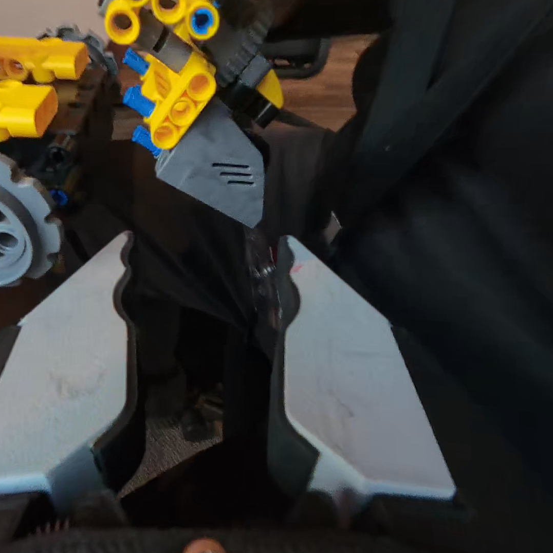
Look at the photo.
Between point (184, 445) and point (320, 94), the greater distance from the camera belongs to point (320, 94).
The scene depth at point (476, 112) is 17.3 centimetres.
The depth of point (353, 168) exceeds that of point (272, 104) by 7.5 centimetres.
Of point (552, 35) and point (422, 480), the more remote from the camera is point (552, 35).
Straight-line distance, point (422, 480) to point (272, 104): 11.2 centimetres.
